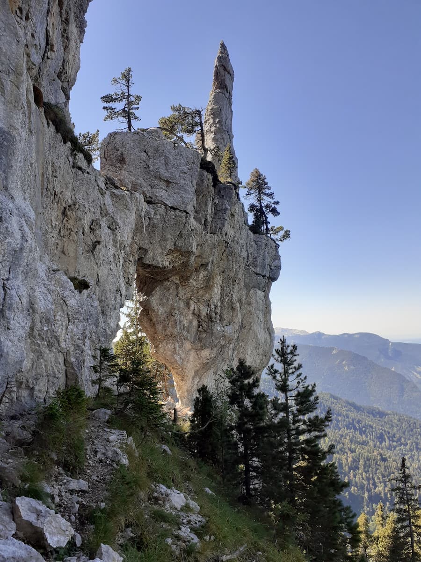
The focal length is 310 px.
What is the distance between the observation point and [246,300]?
39406 millimetres

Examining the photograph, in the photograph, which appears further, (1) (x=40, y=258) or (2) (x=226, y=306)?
(2) (x=226, y=306)

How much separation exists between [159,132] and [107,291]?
16.5 meters

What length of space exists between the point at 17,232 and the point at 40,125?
6031 mm

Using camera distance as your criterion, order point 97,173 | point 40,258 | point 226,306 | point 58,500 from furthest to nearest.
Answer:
1. point 226,306
2. point 97,173
3. point 40,258
4. point 58,500

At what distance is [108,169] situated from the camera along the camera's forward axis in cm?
2619

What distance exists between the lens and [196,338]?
3375 cm

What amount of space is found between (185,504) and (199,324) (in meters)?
24.2

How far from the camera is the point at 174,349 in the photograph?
107 feet

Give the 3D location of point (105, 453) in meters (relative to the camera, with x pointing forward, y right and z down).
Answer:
(8.93, -3.03, 4.94)

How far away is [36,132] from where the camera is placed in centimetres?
1057

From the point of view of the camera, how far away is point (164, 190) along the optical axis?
87.2 ft

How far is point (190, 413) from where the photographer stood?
101 feet

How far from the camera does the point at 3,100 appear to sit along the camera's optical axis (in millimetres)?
8031

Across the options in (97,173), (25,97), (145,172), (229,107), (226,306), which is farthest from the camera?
(229,107)

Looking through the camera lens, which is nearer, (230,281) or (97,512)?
(97,512)

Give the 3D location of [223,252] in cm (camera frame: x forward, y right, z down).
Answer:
(3359, 139, -306)

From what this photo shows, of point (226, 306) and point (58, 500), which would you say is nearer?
point (58, 500)

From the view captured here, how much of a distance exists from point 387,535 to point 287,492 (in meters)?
36.6

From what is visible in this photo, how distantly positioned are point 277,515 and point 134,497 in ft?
33.1

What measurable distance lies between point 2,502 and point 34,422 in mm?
2711

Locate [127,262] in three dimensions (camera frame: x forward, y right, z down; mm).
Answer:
(22859, -6142, -1325)

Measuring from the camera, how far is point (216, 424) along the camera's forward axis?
1875 centimetres
